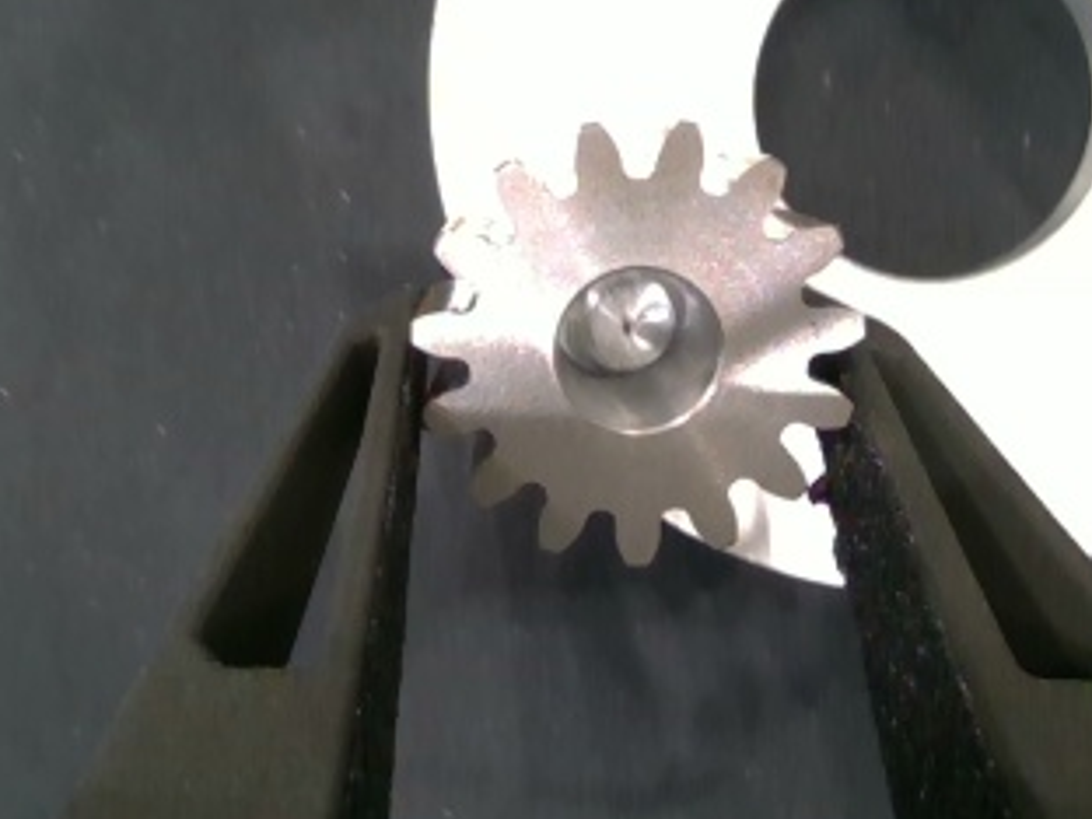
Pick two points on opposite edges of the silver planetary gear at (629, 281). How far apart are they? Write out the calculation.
Real size ≈ 3.6 cm
Endpoints: (603, 131), (669, 511)
Apparent size = √((669 - 603)² + (511 - 131)²) = 386 px
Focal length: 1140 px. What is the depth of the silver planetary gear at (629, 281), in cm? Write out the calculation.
Depth = focal length × real size / apparent size = 1140 × 3.6 / 386 = 10.6 cm
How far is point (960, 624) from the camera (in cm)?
8.1
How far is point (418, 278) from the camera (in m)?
0.162
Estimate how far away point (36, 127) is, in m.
0.158
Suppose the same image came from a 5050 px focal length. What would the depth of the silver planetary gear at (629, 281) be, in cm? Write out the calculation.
Depth = focal length × real size / apparent size = 5050 × 3.6 / 386 = 47.1 cm
